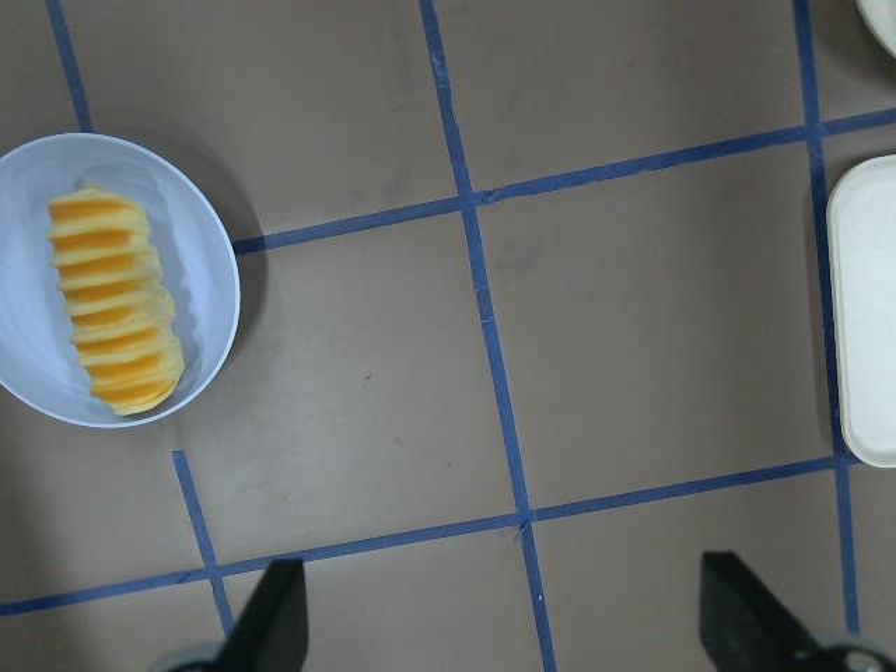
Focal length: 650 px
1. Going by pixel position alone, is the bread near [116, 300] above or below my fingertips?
above
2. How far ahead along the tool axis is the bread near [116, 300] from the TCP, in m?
0.272 m
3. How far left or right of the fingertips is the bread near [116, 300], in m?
0.231 m left
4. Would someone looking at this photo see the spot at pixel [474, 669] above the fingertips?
no
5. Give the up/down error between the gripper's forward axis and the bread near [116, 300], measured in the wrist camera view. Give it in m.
0.051 m up
